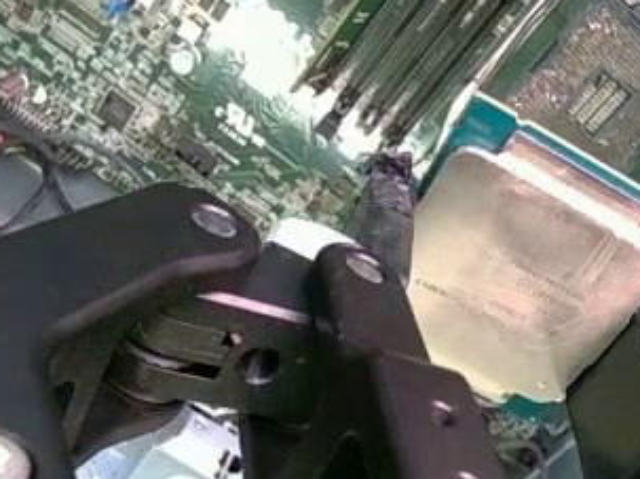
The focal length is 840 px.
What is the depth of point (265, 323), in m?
0.10
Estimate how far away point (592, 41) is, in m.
0.28
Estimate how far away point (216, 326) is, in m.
0.10
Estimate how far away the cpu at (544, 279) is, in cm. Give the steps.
True span ≈ 4.2 cm
Endpoints: (419, 201), (620, 326)
Apparent span = √((620 - 419)² + (326 - 201)²) = 237 px
Distance from the camera = focal length × true span / apparent span = 840 × 4.2 / 237 = 14.9 cm
